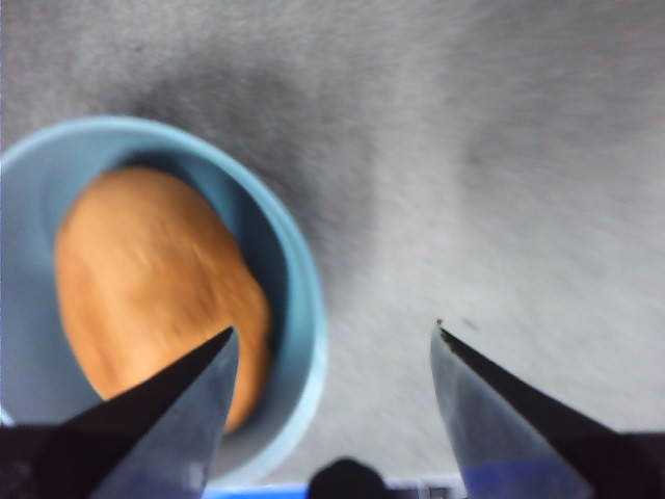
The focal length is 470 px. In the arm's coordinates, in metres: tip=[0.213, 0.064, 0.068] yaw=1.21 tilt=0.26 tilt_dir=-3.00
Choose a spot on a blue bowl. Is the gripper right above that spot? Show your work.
Blue bowl: pixel (47, 168)
Going straight down, the gripper lands at: (359, 288)
Offset right in the image ≈ -0.096 m
Offset up in the image ≈ 0.046 m
Image right, in the arm's axes = (cos(yaw), sin(yaw)) = (cos(1.21), sin(1.21)) = (0.353, 0.936)
Image up, in the arm's axes = (-sin(yaw), cos(yaw)) = (-0.936, 0.353)
Move = offset right × image right + offset up × image up = -0.096 × (0.353, 0.936) + 0.046 × (-0.936, 0.353) = (-0.077, -0.074) m
Target = tip + move = (0.213, 0.064) + (-0.077, -0.074) = (0.136, -0.010) m
Length of the move = √((-0.077)² + (-0.074)²) = 0.107 m
Lined up (within 0.02 m)? 0.107 ≥ 0.02, so no
